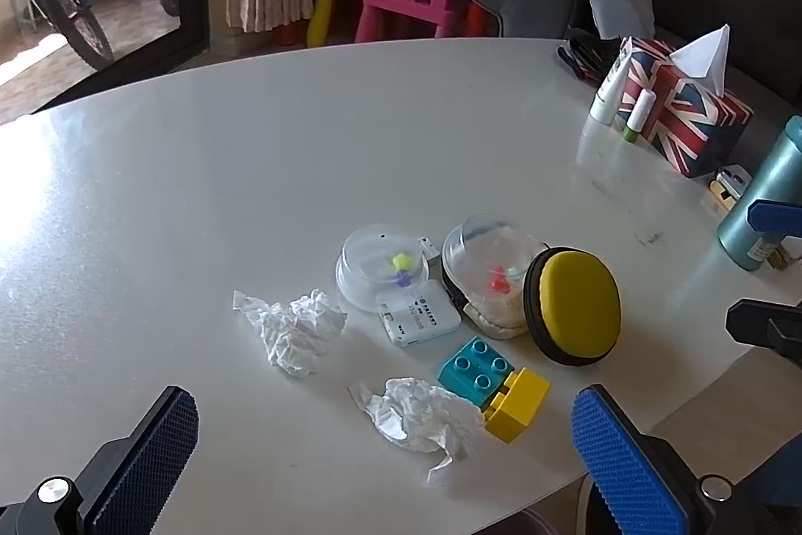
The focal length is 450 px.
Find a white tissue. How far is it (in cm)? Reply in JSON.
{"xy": [423, 418], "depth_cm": 21.9}
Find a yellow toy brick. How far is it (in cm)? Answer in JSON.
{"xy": [520, 394], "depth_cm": 23.1}
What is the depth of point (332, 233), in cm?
33.1
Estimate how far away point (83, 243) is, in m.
0.304
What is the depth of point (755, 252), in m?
0.336
